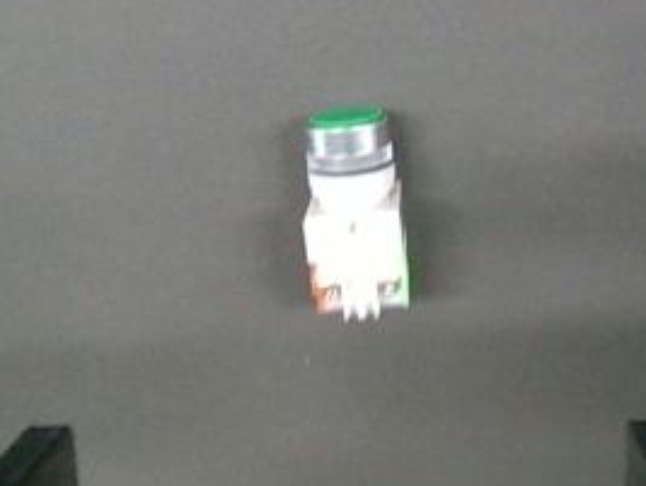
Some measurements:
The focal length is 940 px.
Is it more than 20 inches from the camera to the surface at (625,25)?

No

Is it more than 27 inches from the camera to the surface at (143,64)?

No

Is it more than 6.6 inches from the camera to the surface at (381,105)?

Yes

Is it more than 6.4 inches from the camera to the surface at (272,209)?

Yes

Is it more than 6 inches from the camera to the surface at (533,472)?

Yes

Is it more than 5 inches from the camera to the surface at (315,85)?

Yes

